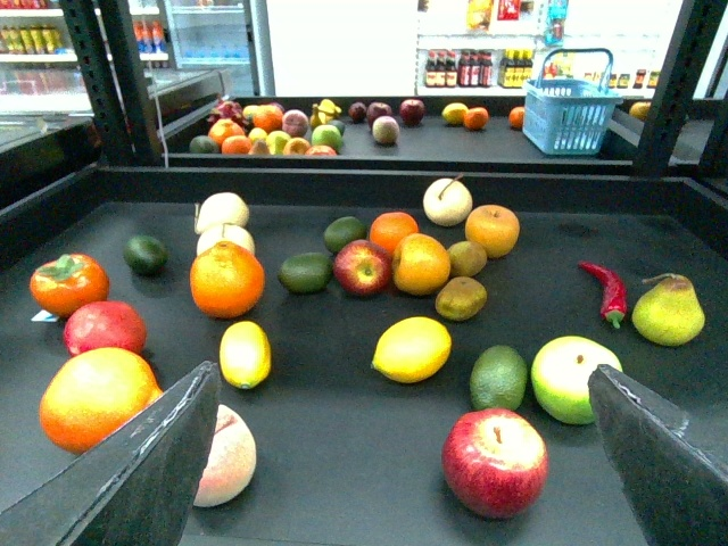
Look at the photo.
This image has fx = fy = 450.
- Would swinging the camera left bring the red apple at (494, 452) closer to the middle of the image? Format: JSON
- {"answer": "no"}
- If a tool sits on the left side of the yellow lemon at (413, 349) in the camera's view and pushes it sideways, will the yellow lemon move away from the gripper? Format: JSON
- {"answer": "yes"}
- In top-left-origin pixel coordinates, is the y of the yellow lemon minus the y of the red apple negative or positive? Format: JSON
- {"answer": "negative"}
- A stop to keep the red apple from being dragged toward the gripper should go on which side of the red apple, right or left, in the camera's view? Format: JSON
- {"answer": "left"}
